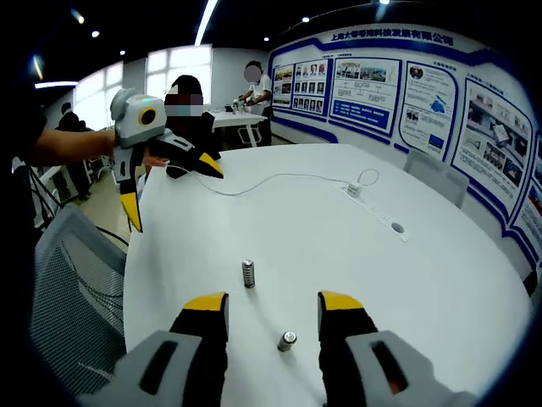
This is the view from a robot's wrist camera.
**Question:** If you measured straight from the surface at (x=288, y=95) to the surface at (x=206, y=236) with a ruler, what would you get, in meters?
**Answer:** 3.95 m

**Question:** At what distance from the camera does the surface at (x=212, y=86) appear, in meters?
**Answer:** 3.35 m

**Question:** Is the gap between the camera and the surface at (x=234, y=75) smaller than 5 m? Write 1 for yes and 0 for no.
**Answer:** 1

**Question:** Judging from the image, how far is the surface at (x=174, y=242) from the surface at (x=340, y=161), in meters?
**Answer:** 0.72 m

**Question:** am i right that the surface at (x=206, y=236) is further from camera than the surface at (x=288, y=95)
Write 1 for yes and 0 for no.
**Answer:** 0

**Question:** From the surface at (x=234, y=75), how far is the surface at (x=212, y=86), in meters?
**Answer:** 0.60 m

